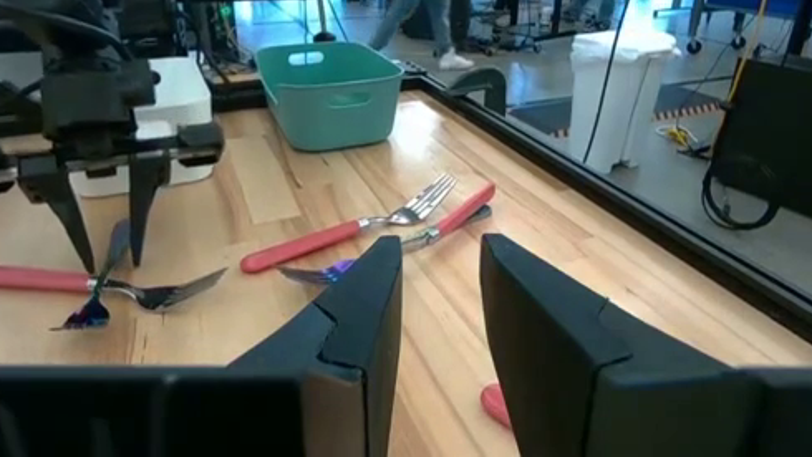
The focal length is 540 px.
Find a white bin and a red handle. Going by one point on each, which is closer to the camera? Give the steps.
White bin: at (643, 45), depth ≈ 221.6 cm
Red handle: at (294, 249), depth ≈ 40.7 cm
Depths: 40.7 < 221.6
Answer: red handle
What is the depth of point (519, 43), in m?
4.815
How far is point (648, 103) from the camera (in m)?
2.417
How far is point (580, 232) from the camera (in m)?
0.446
